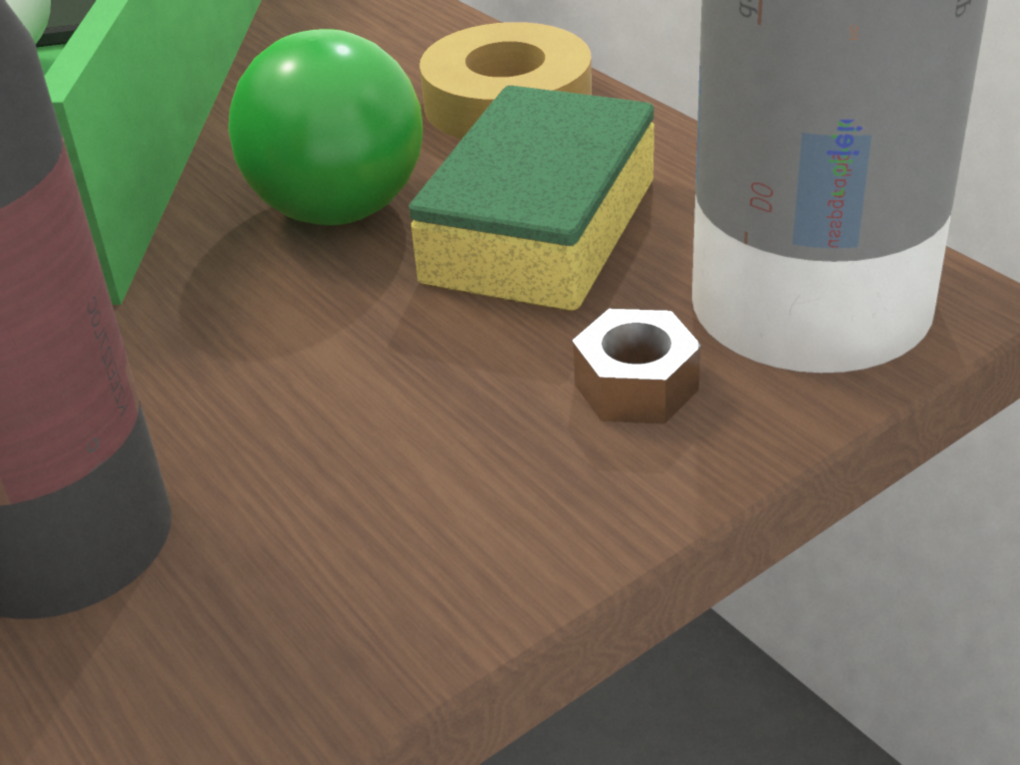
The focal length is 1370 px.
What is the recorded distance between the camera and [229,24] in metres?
0.594

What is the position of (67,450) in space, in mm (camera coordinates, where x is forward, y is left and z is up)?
(325, 105, -16)

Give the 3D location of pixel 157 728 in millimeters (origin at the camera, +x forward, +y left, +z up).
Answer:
(322, 83, -81)

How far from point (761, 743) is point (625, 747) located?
0.127 m

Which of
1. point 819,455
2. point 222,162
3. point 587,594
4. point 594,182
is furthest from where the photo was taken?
point 222,162

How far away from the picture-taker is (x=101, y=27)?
0.452 metres

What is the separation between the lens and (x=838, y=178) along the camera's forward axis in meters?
0.368

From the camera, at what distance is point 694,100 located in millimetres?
1093

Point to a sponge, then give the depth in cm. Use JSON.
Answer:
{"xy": [534, 196], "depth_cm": 43.7}

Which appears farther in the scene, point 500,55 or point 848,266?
point 500,55

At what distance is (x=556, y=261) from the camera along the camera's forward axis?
16.88 inches

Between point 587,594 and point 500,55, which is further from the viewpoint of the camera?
point 500,55

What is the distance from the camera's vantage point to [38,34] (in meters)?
0.581

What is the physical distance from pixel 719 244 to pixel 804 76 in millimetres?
66

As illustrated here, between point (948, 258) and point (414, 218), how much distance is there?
176 millimetres

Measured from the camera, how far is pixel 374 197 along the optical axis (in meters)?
0.465

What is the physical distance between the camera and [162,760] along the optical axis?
31.5 centimetres

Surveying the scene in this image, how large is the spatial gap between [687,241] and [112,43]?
0.667 ft
